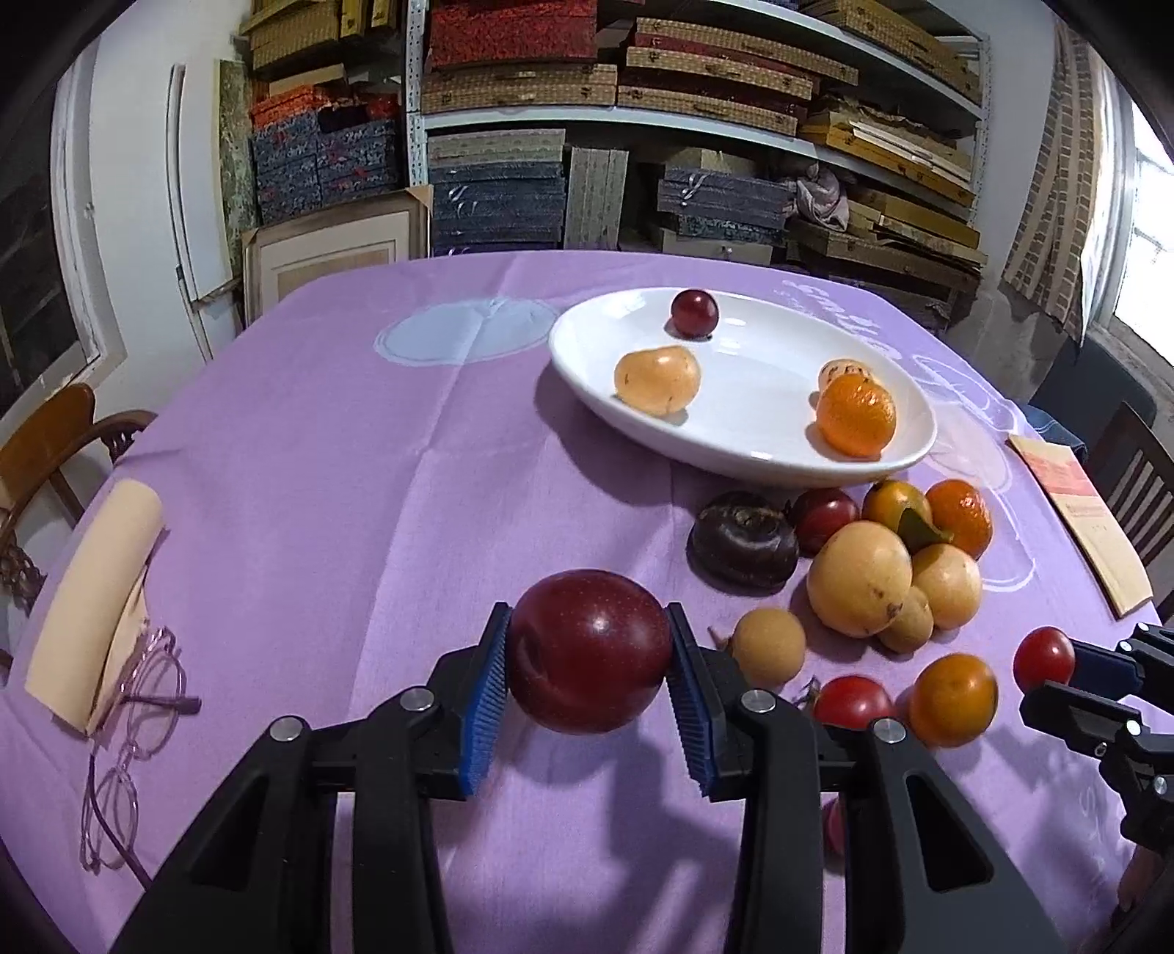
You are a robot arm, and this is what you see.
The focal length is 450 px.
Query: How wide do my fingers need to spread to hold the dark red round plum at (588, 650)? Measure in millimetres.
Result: Somewhere near 37 mm.
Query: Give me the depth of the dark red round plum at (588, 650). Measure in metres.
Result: Its depth is about 0.088 m.
